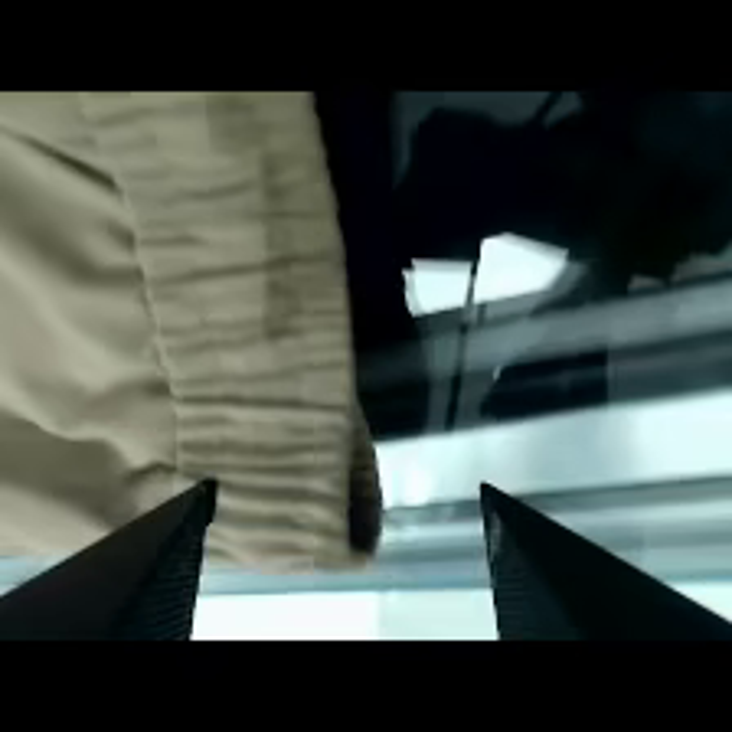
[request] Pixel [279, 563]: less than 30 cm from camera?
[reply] Yes.
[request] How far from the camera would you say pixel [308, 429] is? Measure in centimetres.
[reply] Estimated at 18.1 cm.
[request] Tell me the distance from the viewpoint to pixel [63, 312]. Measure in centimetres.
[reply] Its depth is about 18.4 cm.
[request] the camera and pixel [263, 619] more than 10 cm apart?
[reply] Yes.
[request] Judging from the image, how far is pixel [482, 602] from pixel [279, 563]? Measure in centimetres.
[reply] Looks like 8.8 cm.
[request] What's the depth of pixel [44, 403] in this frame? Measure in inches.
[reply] About 8.0 in.
